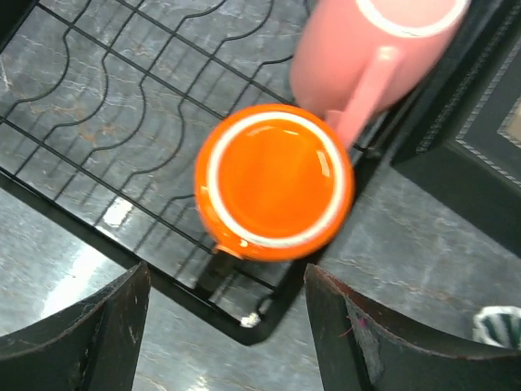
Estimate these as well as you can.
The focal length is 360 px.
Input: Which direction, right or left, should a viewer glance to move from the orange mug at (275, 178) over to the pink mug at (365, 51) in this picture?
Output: right
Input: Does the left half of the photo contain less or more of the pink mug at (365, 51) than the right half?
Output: less
